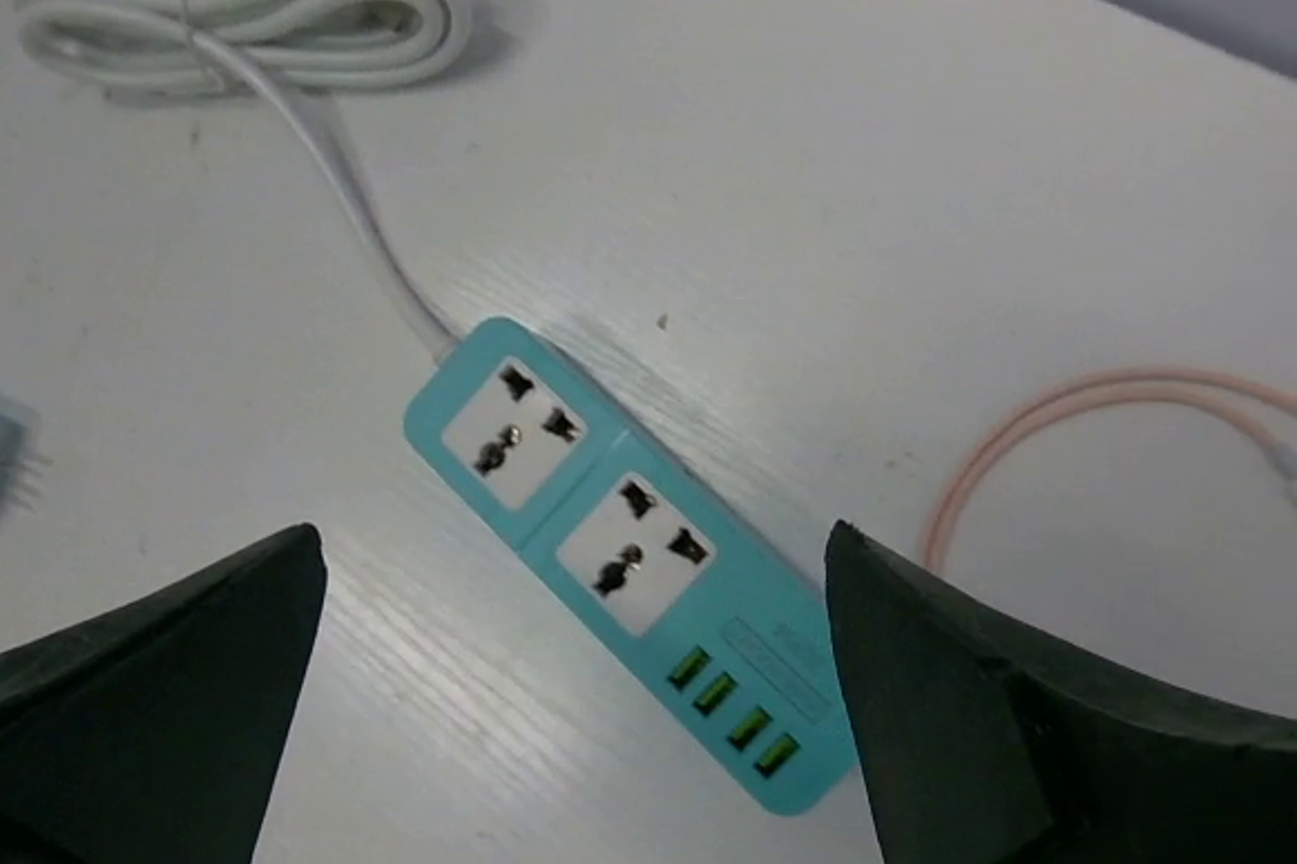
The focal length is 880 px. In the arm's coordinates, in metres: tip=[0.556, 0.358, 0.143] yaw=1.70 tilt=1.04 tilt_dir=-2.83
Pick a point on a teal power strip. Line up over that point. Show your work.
Teal power strip: at (688, 597)
Where the gripper would land: (677, 550)
Error right in the image ≈ 0.003 m
Error up in the image ≈ -0.013 m
Image right, in the arm's axes = (cos(yaw), sin(yaw)) = (cos(1.70), sin(1.70)) = (-0.129, 0.992)
Image up, in the arm's axes = (-sin(yaw), cos(yaw)) = (-0.992, -0.129)
Move = error right · image right + error up · image up = 0.003 · (-0.129, 0.992) + (-0.013) · (-0.992, -0.129) = (0.013, 0.005) m
New position = tip + move = (0.556, 0.358) + (0.013, 0.005) = (0.569, 0.363) m
Length of the move = √(0.013² + 0.005²) = 0.014 m
Lined up before the move (within 0.02 m)? 0.014 < 0.02, so yes
